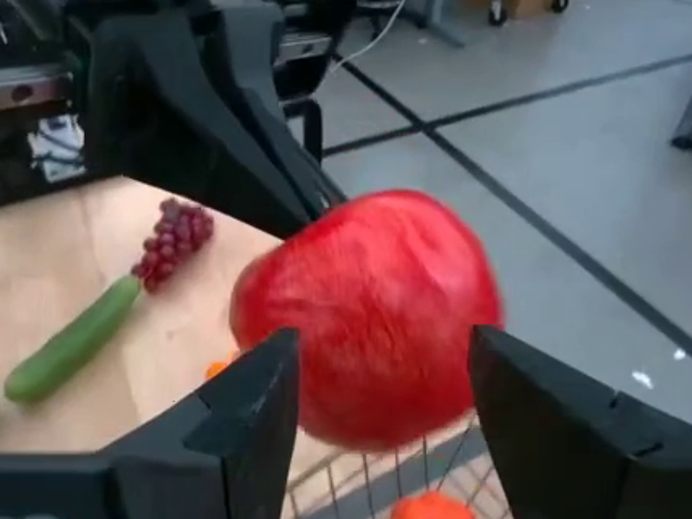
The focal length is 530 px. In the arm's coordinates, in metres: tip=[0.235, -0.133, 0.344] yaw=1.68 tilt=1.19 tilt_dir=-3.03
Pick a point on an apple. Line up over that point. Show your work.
Apple: at (368, 313)
Spot straight below the gripper: (373, 430)
Offset right in the image ≈ -0.001 m
Offset up in the image ≈ 0.019 m
Image right, in the arm's axes = (cos(yaw), sin(yaw)) = (cos(1.68), sin(1.68)) = (-0.109, 0.994)
Image up, in the arm's axes = (-sin(yaw), cos(yaw)) = (-0.994, -0.109)
Move = offset right × image right + offset up × image up = -0.001 × (-0.109, 0.994) + 0.019 × (-0.994, -0.109) = (-0.019, -0.003) m
Target = tip + move = (0.235, -0.133) + (-0.019, -0.003) = (0.216, -0.136) m
Distance to move = √((-0.019)² + (-0.003)²) = 0.019 m
Lined up before the move (within 0.02 m)? 0.019 < 0.02, so yes
